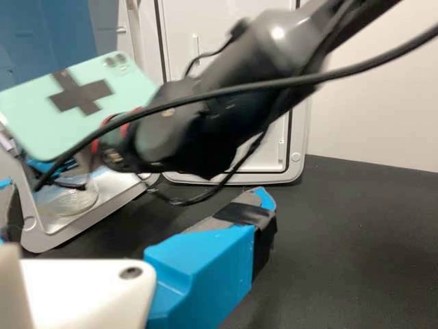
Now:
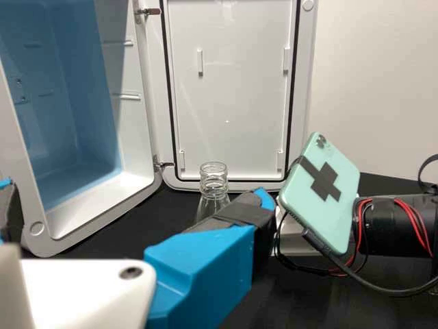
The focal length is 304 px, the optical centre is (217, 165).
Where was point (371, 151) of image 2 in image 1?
[376, 140]
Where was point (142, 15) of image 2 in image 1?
[135, 1]
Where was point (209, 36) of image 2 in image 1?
[205, 21]
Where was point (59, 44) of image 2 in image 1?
[51, 33]
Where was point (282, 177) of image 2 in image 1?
[283, 169]
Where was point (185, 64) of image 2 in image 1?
[180, 51]
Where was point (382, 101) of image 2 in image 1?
[389, 88]
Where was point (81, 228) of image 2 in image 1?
[76, 222]
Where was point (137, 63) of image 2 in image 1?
[131, 51]
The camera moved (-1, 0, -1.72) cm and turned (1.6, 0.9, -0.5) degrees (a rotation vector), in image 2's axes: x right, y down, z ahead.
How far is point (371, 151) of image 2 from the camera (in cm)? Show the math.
Match in image 1: (376, 140)
Lens distortion: small
Without the rotation = (376, 140) rotated by (-1.6, -0.9, 0.5) degrees = (370, 150)
Shift in x = 370 - 371 = -1 px, too small to triangulate
Depth ~ 64.0 cm
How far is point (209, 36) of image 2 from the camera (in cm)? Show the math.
Match in image 1: (205, 21)
Lens distortion: small
Without the rotation = (205, 21) rotated by (-1.6, -0.9, 0.5) degrees = (202, 31)
Shift in x = 202 - 209 = -7 px, too small to triangulate
Depth ~ 47.8 cm
